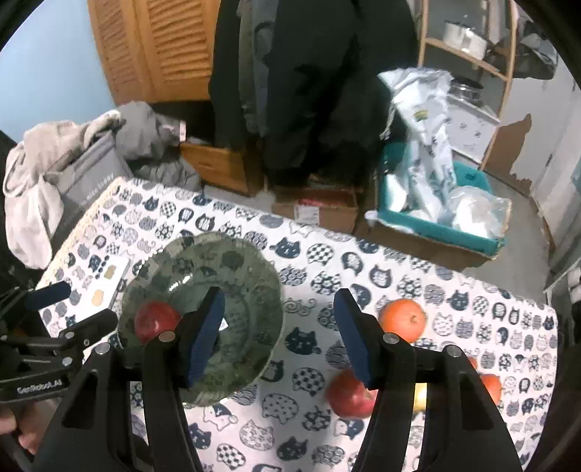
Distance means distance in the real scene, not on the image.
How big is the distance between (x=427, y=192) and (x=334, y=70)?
0.331 m

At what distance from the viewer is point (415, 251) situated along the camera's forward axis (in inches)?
18.77

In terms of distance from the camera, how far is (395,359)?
63mm

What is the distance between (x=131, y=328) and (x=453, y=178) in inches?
29.85

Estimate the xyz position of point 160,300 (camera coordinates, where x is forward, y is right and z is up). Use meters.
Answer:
(0.312, -0.206, -0.103)

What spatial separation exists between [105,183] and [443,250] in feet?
2.799

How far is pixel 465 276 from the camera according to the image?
0.298 m

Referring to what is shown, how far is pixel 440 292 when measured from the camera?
0.293 metres

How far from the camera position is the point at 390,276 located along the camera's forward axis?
316 mm

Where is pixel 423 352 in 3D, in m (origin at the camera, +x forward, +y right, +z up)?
(0.070, 0.052, -0.045)

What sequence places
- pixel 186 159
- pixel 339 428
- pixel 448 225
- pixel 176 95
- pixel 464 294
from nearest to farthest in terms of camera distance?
pixel 339 428
pixel 464 294
pixel 448 225
pixel 176 95
pixel 186 159

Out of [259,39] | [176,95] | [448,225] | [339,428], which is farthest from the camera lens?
[176,95]

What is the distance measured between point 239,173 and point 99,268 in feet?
1.973

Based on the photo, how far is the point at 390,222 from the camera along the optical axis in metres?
0.444

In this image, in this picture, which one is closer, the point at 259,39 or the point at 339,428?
the point at 339,428

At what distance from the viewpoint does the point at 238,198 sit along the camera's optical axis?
926 millimetres

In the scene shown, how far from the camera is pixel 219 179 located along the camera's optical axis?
886mm

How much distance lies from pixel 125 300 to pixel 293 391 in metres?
0.266

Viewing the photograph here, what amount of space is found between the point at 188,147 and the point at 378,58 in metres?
0.769

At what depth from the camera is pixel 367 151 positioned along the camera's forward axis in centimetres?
51.9

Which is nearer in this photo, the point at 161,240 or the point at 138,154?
the point at 161,240

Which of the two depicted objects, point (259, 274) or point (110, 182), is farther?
point (110, 182)

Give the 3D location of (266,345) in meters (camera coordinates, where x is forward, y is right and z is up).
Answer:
(0.262, -0.029, -0.137)
